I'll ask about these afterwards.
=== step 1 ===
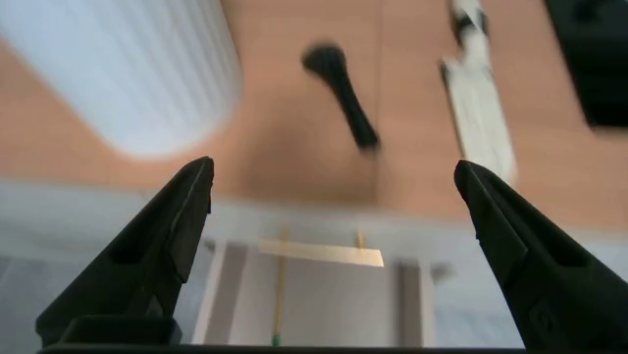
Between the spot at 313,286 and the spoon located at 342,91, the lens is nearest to the spoon located at 342,91.
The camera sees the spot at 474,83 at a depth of 34.8 centimetres.
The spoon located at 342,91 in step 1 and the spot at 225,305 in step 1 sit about 43.6 centimetres from each other.
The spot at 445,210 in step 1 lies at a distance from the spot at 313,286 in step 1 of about 42.9 centimetres.
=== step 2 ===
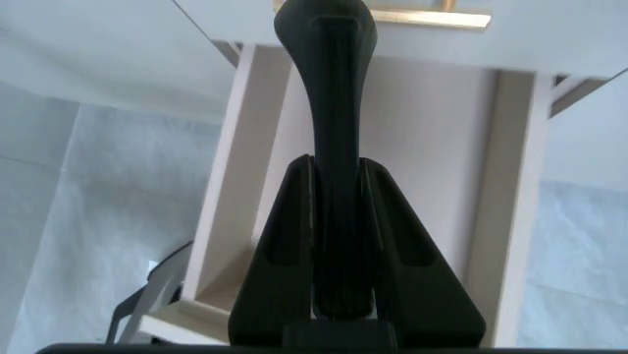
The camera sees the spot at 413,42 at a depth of 33.0 centimetres.
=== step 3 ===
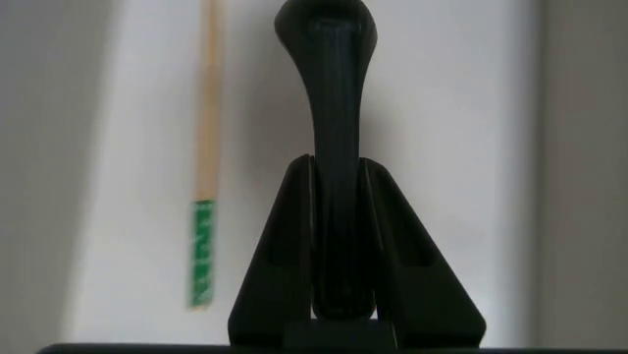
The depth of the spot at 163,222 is 24.4 centimetres.
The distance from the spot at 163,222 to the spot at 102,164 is 6.5 centimetres.
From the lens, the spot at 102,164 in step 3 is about 24.4 centimetres away.
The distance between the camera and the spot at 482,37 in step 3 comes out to 23.6 centimetres.
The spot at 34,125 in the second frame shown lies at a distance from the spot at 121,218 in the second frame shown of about 38.4 centimetres.
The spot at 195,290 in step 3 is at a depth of 23.4 centimetres.
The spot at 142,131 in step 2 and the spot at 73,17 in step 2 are 70.0 centimetres apart.
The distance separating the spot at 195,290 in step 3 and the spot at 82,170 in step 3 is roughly 12.4 centimetres.
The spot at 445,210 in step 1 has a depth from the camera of 29.5 centimetres.
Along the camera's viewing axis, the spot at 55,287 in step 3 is 22.7 centimetres out.
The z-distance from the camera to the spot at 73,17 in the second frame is 41.9 centimetres.
